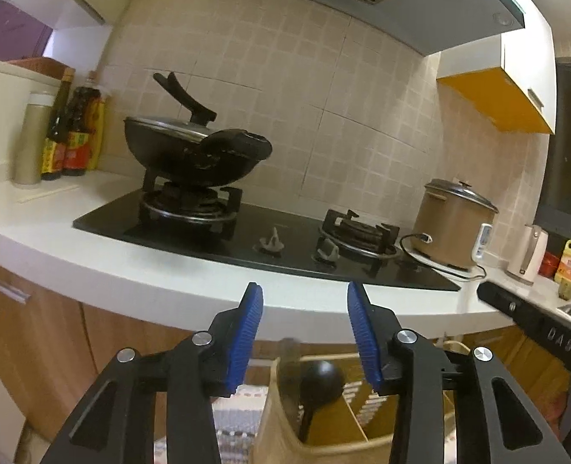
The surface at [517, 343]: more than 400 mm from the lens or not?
Yes.
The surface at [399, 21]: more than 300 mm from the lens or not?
Yes.
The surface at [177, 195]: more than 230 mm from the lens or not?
Yes.
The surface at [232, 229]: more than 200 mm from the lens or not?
Yes.
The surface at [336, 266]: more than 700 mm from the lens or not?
No.
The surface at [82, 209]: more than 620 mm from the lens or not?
No.
